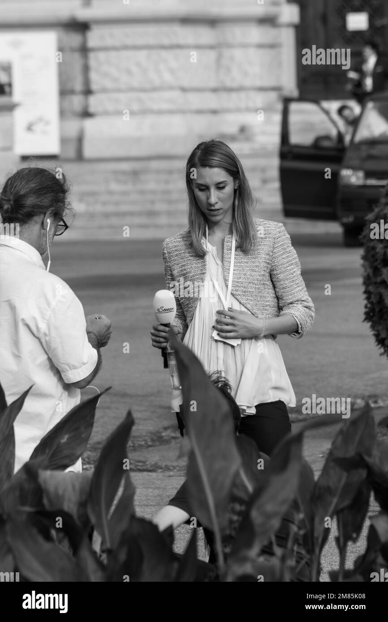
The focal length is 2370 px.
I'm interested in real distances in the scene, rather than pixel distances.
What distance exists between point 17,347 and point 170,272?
155cm

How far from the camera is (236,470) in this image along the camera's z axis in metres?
3.72

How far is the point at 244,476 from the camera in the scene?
4195mm

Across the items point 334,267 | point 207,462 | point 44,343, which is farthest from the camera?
point 334,267

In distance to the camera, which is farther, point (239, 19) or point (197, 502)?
point (239, 19)

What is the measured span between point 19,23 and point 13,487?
47270 millimetres

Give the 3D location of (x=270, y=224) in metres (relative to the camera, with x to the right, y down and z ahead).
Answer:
(0.24, -0.28, 7.59)

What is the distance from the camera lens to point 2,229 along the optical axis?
6746 mm

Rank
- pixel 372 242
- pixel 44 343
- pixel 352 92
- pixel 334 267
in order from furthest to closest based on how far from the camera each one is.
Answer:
pixel 352 92 → pixel 334 267 → pixel 372 242 → pixel 44 343

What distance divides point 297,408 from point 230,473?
33.4 ft

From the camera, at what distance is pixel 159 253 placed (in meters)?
31.2

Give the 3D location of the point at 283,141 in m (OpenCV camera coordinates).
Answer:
(1.28, -2.43, 34.06)

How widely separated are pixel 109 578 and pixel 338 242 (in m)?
30.5

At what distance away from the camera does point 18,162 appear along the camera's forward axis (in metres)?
45.6

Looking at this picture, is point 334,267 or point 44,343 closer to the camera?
point 44,343

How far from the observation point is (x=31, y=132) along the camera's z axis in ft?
157

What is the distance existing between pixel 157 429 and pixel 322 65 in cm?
4473

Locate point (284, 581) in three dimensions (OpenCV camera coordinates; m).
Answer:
(0.14, 0.43, 3.76)

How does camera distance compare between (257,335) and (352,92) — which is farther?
(352,92)

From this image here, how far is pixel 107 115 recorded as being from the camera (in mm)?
49531

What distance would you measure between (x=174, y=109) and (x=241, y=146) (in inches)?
74.8

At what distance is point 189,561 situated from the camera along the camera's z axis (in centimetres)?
382

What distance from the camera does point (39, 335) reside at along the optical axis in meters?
6.31
